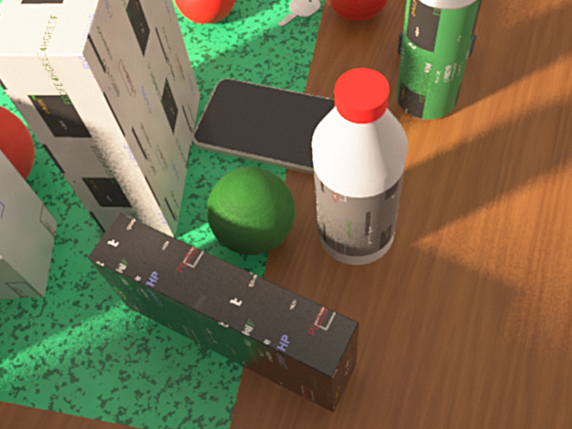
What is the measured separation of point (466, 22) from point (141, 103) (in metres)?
0.24

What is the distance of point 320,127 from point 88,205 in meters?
0.19

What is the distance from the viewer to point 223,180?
0.47 meters

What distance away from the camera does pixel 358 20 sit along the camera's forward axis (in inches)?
23.67

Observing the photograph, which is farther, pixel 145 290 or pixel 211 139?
pixel 211 139

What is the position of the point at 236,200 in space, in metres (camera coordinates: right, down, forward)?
(-0.035, -0.010, 0.452)

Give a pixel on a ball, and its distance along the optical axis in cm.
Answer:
(250, 211), 45.0 cm

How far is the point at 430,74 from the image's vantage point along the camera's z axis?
1.638 ft

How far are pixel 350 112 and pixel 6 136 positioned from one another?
0.29 metres

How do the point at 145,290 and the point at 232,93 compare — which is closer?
the point at 145,290

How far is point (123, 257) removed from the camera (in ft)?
1.34

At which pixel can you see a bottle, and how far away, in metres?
[359,170], 0.384 metres

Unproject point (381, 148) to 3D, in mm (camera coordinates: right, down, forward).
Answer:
(57, -39, 378)

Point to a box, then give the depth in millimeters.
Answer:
[230, 310], 386 millimeters

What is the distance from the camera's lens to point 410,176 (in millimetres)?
528

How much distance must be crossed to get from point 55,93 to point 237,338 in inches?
7.08

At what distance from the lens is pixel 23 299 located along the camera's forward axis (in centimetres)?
49.9

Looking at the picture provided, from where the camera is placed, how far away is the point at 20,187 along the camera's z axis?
467mm

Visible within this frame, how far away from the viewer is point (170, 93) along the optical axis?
49.0 cm
